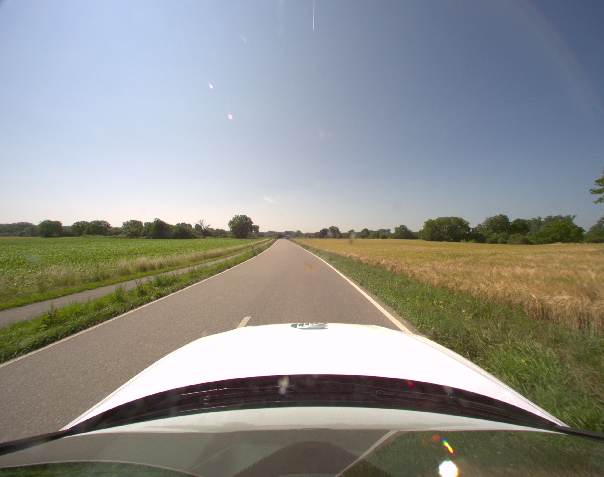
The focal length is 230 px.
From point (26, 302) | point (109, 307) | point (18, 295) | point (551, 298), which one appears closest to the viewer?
point (551, 298)

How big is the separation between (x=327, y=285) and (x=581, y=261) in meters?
12.0

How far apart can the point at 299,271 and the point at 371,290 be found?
5.06 m

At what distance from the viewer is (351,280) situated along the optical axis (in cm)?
835

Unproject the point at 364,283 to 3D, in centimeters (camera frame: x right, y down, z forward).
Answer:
(186, 147, 724)

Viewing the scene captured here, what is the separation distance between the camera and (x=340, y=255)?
20.4 meters

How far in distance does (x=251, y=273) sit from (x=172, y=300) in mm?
4556

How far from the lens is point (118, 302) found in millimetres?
5792

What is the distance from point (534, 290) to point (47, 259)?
35.2m

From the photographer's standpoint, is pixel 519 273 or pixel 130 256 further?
pixel 130 256

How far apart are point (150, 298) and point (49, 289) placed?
511 cm

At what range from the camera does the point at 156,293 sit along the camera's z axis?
6.54 metres

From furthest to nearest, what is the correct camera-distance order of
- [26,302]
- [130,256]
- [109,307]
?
1. [130,256]
2. [26,302]
3. [109,307]

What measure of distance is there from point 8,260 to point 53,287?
72.8 ft

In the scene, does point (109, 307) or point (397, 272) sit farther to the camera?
point (397, 272)

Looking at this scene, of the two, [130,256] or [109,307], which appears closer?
[109,307]

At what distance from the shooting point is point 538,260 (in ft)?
40.1

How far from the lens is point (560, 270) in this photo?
7.75 metres

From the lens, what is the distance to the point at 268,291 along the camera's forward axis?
6987mm

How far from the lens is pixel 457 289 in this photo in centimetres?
599

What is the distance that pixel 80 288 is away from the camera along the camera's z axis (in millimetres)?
8254

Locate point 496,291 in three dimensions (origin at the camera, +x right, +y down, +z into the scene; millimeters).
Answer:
(4098, 1157, 4866)

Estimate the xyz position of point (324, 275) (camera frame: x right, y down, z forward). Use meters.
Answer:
(0.80, 1.62, 9.80)
